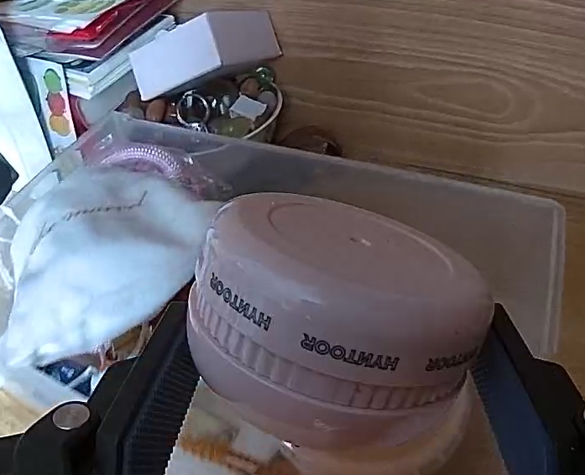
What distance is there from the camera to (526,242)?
230 millimetres

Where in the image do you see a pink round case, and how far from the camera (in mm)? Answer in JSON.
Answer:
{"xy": [342, 300], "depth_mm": 84}

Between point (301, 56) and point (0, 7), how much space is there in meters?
0.22

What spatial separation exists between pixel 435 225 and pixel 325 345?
0.18 m

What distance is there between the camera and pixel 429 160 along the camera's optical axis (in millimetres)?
356

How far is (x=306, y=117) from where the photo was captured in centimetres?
37.7

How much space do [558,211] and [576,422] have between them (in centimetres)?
16.2

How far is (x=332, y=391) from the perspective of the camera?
0.09 m

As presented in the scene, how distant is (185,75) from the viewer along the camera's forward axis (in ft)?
1.00

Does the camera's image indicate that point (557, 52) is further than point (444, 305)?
Yes

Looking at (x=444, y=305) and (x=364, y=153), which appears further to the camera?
(x=364, y=153)

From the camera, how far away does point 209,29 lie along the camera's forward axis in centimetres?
28.1

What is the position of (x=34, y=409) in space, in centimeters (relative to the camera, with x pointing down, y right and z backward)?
(9.4, -13.8, -24.3)

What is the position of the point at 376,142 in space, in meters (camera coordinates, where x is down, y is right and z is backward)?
(-0.068, 0.060, -0.365)

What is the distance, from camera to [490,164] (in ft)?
1.11

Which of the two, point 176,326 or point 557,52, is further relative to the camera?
point 557,52

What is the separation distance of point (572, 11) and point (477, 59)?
0.226 ft

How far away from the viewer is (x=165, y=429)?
0.09 meters
